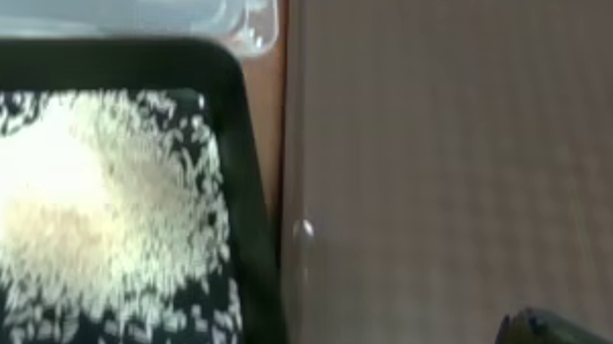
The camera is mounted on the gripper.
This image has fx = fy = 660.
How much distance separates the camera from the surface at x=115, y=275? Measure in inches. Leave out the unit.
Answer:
12.6
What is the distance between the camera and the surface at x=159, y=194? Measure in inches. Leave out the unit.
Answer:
13.6
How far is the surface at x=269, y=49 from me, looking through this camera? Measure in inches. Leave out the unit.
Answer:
16.0
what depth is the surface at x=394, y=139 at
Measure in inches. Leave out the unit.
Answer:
15.9
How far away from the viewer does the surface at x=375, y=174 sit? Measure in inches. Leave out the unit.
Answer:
15.4
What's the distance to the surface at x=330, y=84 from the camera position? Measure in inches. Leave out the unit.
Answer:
16.1
